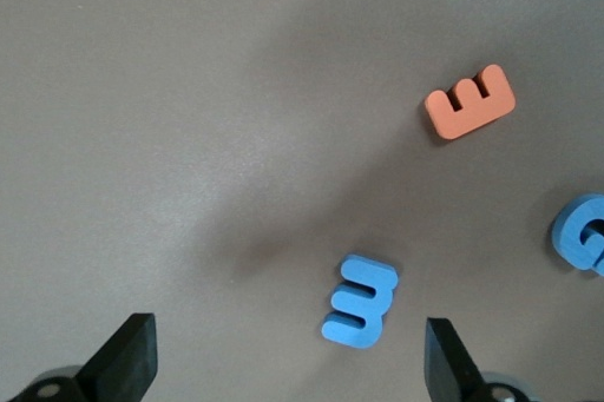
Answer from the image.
Query: Where do I need to move, side to side and up and down, to be pointing at the orange letter at (x=479, y=107) (millimetres)? Count right and up as positive.
Result: [+74, +84]
Query: Give the along-axis distance from the fingertip plane to the orange letter at (x=479, y=107). (Unit: millimetres)
Result: 24
